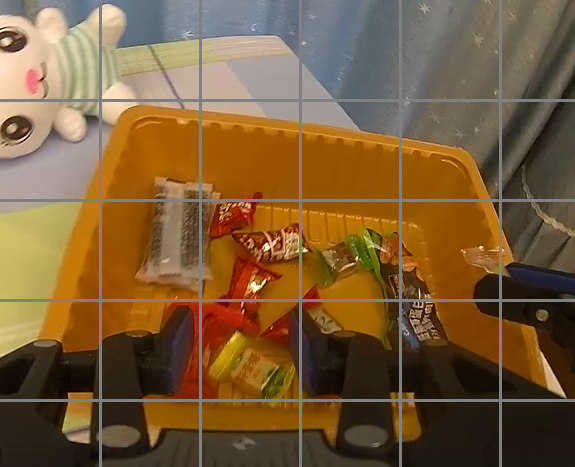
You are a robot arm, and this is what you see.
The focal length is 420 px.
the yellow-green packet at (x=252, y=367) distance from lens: 23.9 cm
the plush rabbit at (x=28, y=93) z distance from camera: 27.4 cm
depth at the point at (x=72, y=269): 19.5 cm
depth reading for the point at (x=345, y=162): 31.2 cm
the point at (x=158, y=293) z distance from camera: 26.7 cm
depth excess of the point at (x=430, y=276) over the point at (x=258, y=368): 8.2 cm
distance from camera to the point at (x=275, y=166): 31.1 cm
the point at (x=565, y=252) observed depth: 111.0 cm
